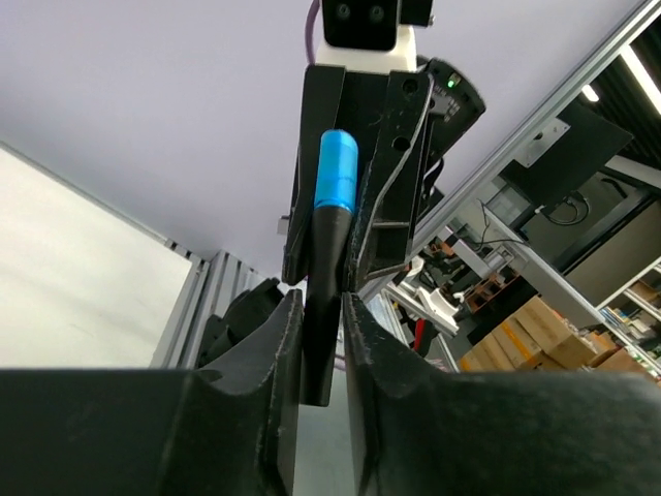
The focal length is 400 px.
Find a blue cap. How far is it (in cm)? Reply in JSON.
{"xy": [338, 150], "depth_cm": 17.2}
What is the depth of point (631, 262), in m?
3.91
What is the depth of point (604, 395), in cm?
3.3
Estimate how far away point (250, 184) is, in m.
0.75
